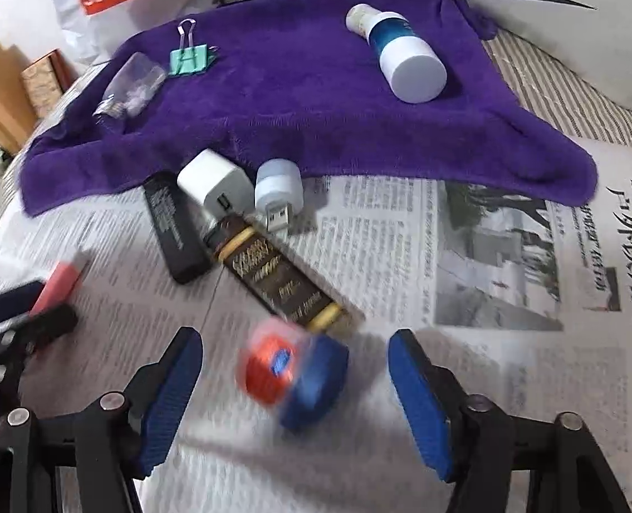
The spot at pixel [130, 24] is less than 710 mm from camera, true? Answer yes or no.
yes
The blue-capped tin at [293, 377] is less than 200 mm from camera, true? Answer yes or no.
yes
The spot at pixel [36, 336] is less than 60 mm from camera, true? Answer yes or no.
no
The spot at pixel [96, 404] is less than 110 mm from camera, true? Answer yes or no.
yes
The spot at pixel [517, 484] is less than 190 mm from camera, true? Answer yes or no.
yes
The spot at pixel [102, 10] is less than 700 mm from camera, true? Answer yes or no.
yes
